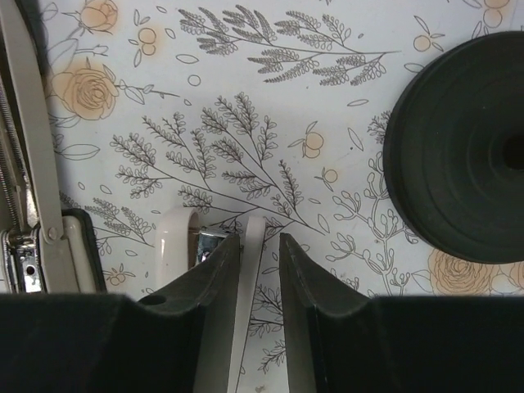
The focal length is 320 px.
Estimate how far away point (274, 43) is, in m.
0.162
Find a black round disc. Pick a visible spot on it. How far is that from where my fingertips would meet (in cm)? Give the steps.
Where the fingertips would meet: at (259, 241), depth ≈ 14.9 cm
Black round disc: at (458, 147), depth ≈ 15.3 cm
Ahead = object depth − fingertip depth = 15.3 − 14.9 = 0.4 cm
Right of the fingertips ≈ 9.6 cm
Down from the fingertips ≈ -4.4 cm
Distance = √(ahead² + right² + down²) = √(0.4² + 9.6² + (-4.4)²) = 10.6 cm
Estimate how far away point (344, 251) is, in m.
0.175
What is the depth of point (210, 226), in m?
0.174
